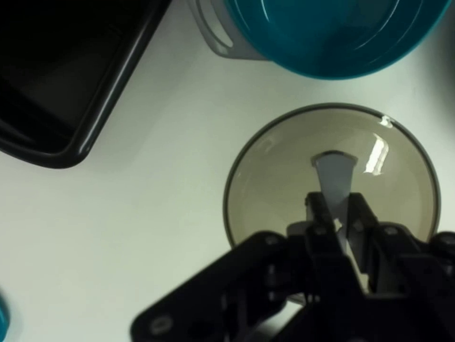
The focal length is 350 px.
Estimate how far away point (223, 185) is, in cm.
28.8
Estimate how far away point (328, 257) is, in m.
0.104
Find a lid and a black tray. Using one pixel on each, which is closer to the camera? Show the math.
Lid: at (273, 178), depth: about 18.7 cm
Black tray: at (53, 50), depth: about 26.0 cm
Comparison: 18.7 < 26.0
Closer to the camera: lid
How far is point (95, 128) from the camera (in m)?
0.252
